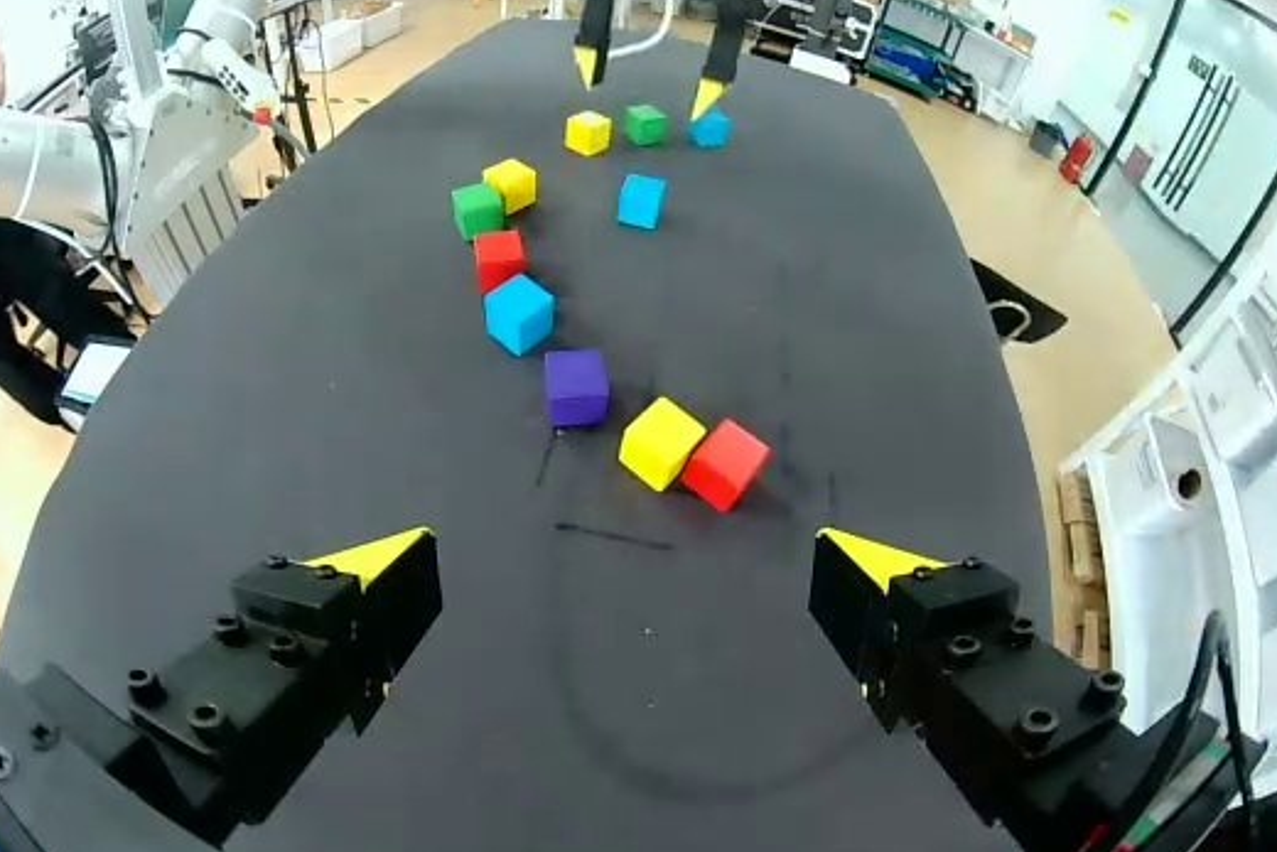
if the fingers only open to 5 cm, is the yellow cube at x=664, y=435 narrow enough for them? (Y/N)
Y
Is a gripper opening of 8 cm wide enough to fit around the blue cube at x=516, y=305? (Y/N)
Y
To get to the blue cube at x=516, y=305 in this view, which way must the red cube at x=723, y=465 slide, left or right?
left
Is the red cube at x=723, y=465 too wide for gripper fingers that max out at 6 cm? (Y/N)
N
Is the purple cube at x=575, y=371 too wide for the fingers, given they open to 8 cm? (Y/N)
N
